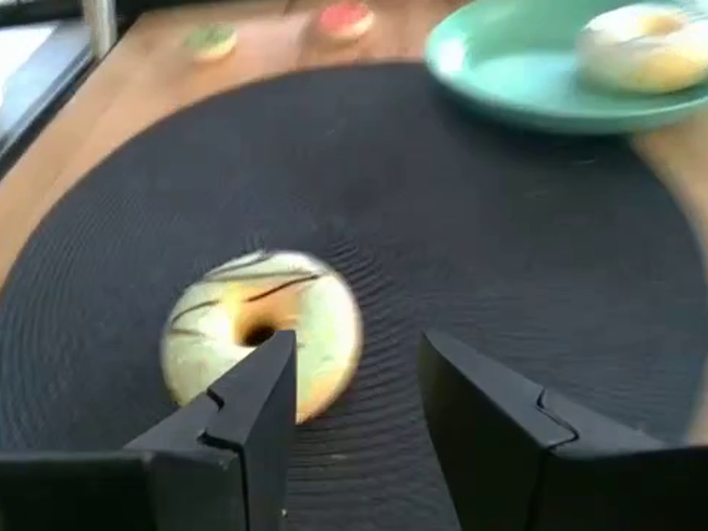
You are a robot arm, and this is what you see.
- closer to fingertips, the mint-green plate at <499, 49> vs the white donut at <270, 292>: The white donut.
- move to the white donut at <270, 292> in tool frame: 0.031 m left, 0.024 m down, 0.088 m forward.
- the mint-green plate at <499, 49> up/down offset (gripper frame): 0.084 m up.
